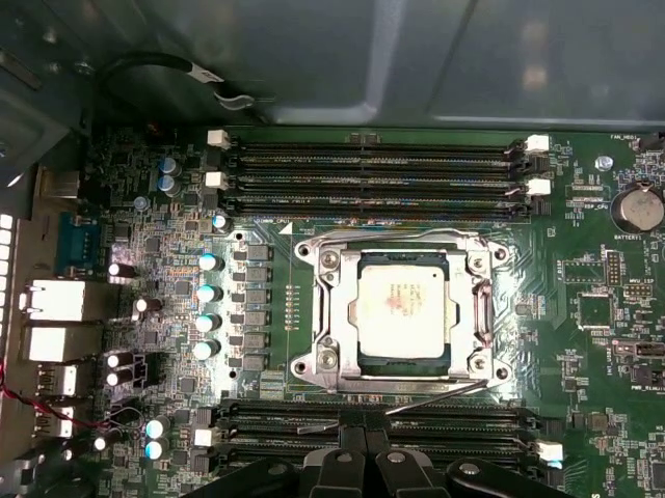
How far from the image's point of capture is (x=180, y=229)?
202 millimetres

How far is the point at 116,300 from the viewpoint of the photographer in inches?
7.79

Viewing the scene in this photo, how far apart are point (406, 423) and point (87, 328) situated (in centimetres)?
15.1

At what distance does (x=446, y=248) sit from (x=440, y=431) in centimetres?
8.4

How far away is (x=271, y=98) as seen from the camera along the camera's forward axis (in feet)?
0.625

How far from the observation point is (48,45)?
140 mm

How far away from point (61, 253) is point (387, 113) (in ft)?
0.547

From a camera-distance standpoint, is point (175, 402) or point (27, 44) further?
point (175, 402)

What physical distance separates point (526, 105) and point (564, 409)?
0.463 feet

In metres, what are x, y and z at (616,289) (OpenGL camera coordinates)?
(0.136, -0.017, -0.195)

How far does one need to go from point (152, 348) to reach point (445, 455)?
0.146m

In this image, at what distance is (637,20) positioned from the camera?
127mm

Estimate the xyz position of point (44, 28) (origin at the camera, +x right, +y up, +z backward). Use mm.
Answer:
(-95, 75, -135)

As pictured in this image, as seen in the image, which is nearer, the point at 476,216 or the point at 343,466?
the point at 343,466

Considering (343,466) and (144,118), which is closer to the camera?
(343,466)

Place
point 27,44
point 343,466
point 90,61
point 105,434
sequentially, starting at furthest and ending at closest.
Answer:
point 105,434 > point 90,61 > point 27,44 > point 343,466

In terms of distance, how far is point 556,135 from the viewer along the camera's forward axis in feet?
0.668

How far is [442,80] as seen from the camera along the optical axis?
16.4cm

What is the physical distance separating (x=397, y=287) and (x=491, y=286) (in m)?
0.047

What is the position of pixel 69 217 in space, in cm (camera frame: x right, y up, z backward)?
(-12.6, 1.8, -19.4)

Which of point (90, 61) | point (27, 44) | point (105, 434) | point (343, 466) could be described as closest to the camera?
point (343, 466)

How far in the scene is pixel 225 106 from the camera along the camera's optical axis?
189 millimetres

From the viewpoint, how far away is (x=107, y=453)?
0.629ft
